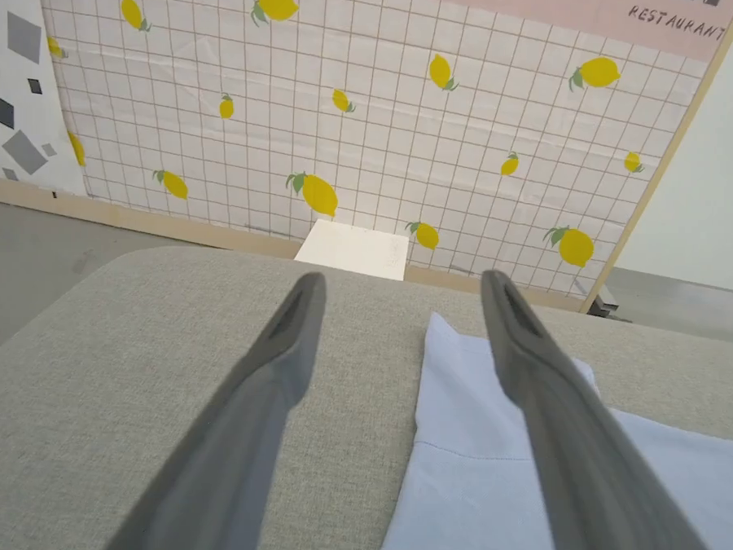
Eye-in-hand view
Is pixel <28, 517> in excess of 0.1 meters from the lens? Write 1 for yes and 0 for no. 1
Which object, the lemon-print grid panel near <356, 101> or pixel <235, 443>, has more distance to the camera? the lemon-print grid panel near <356, 101>
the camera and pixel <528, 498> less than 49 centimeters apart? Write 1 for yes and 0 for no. 1
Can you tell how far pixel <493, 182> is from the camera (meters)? 0.820 meters
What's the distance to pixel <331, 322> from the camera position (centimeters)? 35.2 centimeters
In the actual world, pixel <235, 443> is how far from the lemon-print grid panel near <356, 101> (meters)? 0.792 meters
